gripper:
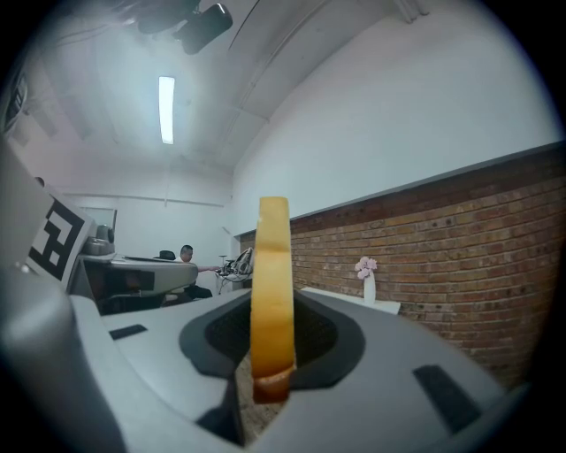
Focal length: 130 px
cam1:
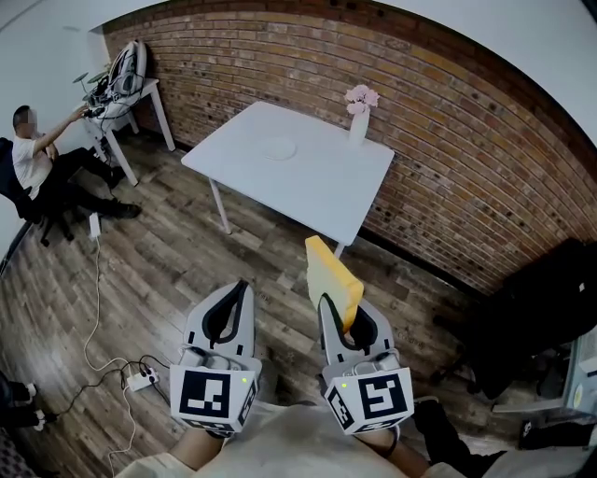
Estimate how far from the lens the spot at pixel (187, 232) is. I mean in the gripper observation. 2.23m
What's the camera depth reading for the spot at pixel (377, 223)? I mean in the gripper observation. 0.76m
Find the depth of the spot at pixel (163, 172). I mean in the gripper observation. 2.06m
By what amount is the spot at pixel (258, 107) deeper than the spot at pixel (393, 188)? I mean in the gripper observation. 0.96m
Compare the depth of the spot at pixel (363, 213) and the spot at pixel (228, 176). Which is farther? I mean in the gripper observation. the spot at pixel (228, 176)
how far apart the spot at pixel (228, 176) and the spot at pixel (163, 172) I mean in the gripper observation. 1.44m
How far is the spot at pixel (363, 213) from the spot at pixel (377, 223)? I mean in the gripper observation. 0.12m
